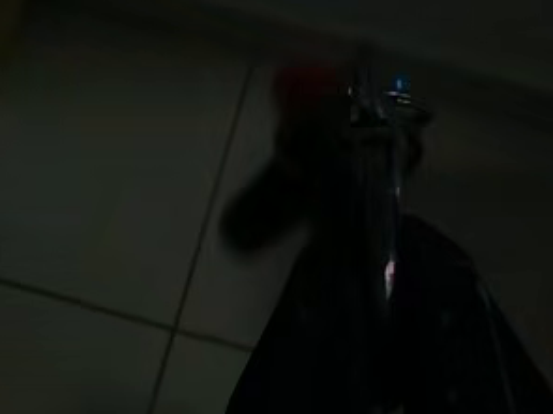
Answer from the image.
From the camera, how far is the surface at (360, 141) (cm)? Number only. 10.2
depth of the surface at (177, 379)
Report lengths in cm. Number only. 68.9
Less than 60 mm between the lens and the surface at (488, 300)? No.
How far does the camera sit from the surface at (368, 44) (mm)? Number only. 652
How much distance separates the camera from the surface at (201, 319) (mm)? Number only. 693
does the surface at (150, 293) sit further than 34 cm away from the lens Yes.
